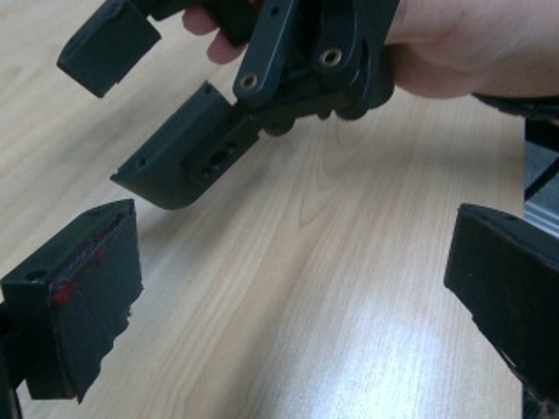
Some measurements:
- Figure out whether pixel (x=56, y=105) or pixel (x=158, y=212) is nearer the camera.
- pixel (x=158, y=212)
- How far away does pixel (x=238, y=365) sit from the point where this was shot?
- 165 millimetres
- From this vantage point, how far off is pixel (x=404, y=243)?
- 223 millimetres
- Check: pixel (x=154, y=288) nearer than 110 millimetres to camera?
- nope
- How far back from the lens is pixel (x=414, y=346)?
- 186 millimetres
